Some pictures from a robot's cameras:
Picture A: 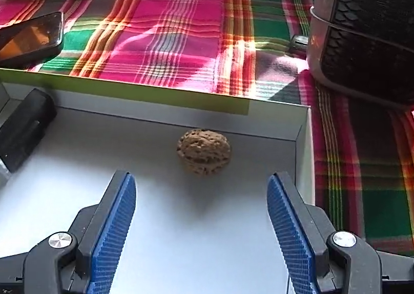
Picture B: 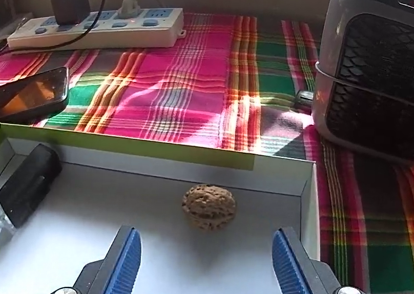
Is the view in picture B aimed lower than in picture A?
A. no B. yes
A. no
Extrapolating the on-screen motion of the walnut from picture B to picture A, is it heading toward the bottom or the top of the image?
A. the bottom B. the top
B. the top
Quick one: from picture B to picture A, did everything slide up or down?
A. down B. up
B. up
